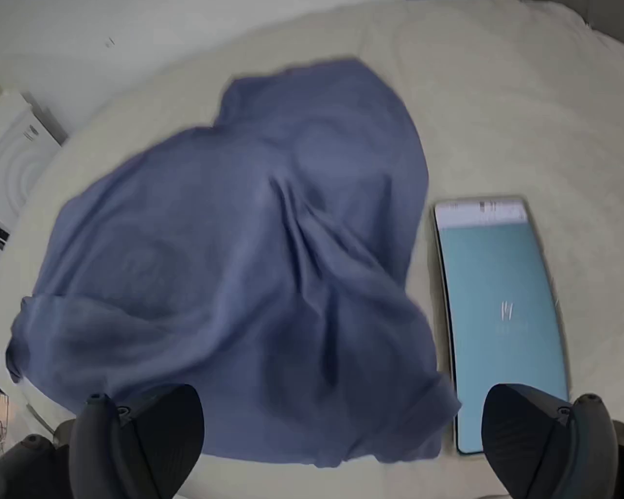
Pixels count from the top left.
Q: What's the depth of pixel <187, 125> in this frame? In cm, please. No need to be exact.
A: 38 cm.
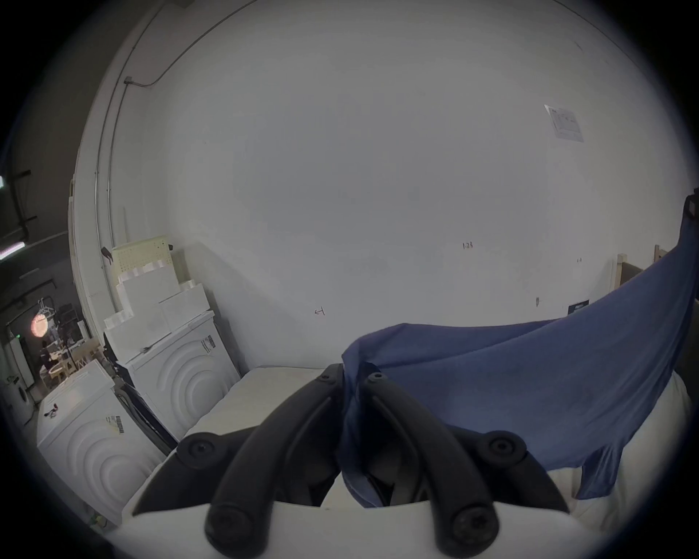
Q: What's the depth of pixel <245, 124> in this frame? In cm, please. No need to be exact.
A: 73 cm.
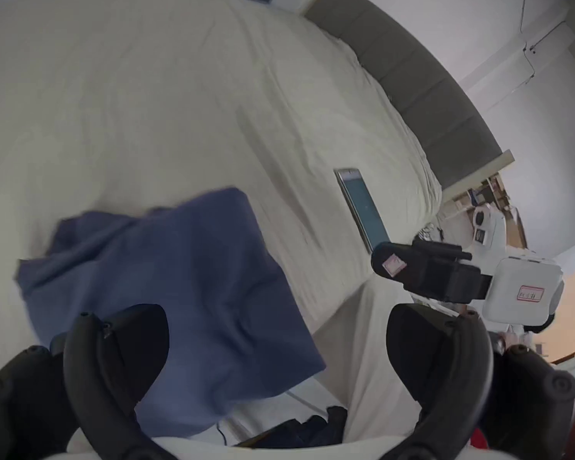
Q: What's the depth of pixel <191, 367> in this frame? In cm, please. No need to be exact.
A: 17 cm.
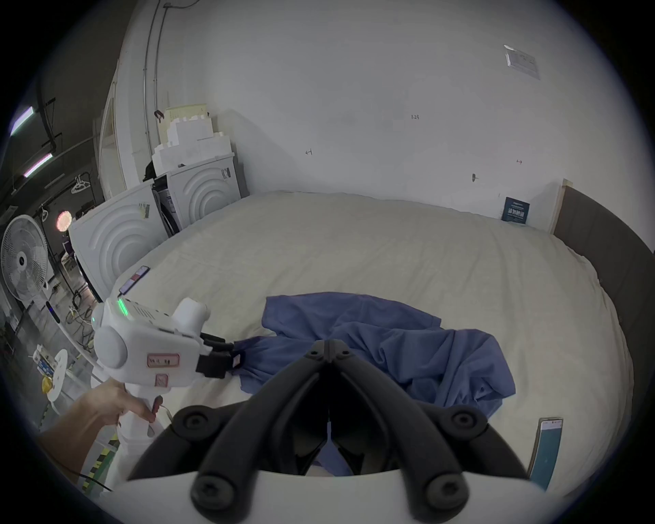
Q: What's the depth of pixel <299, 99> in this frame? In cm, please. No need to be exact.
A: 92 cm.
